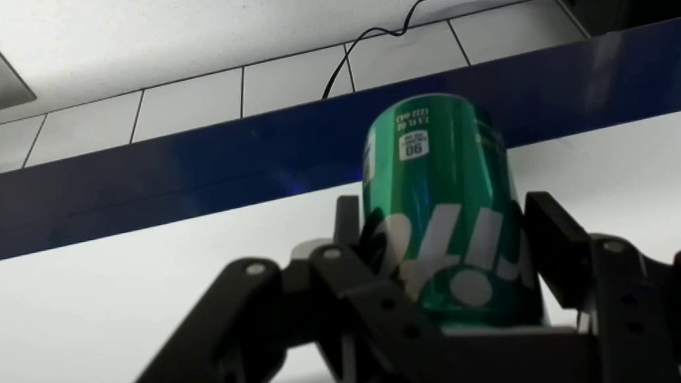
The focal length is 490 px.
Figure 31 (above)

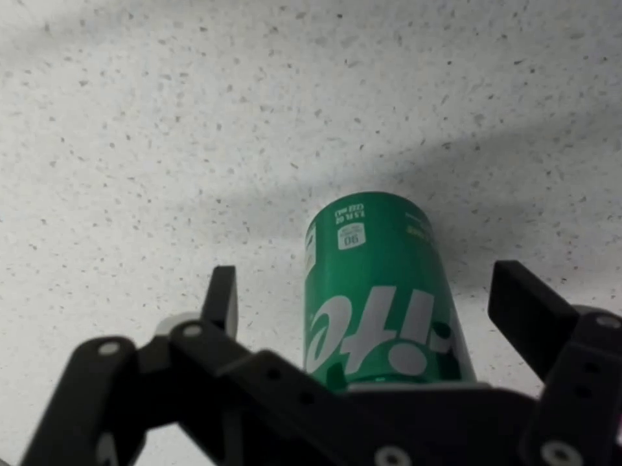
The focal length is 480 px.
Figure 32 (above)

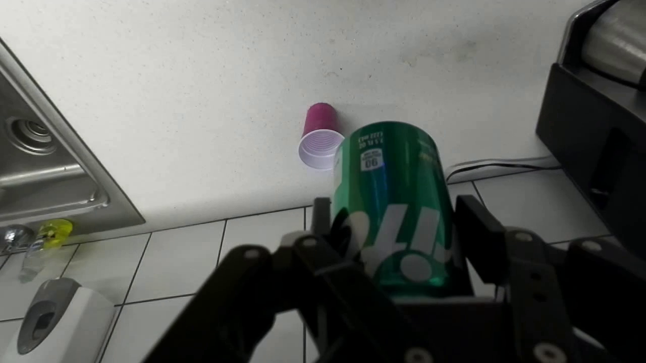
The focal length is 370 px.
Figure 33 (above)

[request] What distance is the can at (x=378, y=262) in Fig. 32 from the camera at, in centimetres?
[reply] About 18.0 cm
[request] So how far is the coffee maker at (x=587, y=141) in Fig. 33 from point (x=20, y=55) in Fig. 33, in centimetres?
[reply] About 96.7 cm
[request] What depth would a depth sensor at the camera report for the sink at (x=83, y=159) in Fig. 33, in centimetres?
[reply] About 80.1 cm
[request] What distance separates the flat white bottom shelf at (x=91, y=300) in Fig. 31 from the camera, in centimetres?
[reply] About 30.8 cm
